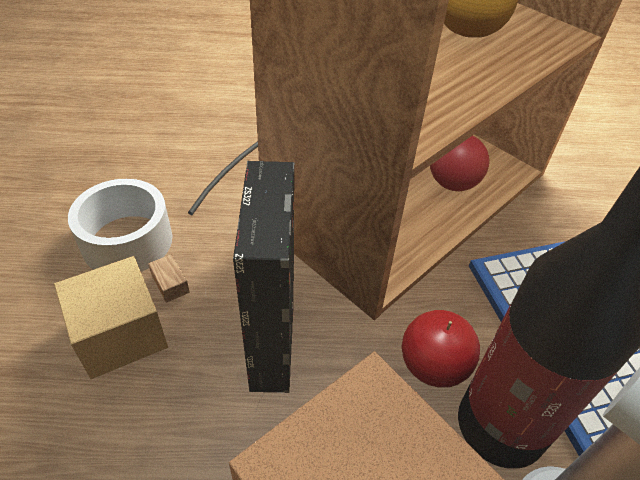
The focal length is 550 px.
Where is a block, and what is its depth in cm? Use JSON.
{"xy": [169, 278], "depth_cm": 53.5}
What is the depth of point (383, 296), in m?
0.52
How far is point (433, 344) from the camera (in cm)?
45.4
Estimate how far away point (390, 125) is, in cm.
38.0
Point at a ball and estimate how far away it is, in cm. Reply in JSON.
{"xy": [462, 166], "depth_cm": 60.2}
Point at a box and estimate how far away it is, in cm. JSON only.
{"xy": [110, 317], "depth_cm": 45.6}
